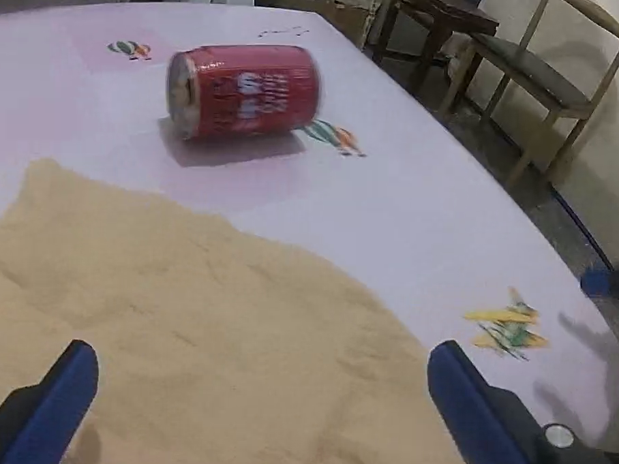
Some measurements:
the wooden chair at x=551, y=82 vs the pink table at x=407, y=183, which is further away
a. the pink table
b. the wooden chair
b.
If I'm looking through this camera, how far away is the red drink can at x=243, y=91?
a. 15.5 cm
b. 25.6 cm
b.
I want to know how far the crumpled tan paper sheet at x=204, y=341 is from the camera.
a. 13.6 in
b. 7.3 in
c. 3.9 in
b.
